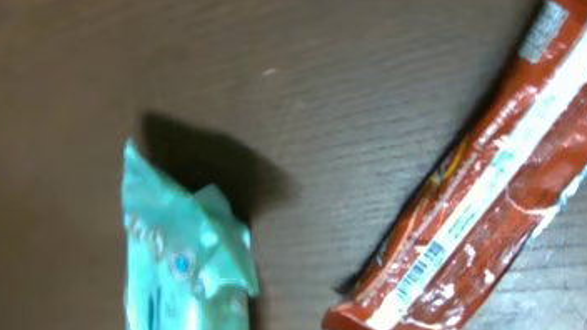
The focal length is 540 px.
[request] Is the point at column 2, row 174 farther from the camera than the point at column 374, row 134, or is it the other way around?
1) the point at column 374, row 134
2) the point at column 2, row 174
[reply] 2) the point at column 2, row 174
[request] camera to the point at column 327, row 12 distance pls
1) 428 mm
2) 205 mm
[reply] 2) 205 mm
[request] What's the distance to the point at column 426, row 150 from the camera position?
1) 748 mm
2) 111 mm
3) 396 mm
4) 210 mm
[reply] 4) 210 mm
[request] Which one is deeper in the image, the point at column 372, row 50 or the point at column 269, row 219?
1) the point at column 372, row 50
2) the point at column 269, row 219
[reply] 2) the point at column 269, row 219
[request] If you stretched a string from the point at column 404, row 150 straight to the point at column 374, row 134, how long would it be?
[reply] 14 mm
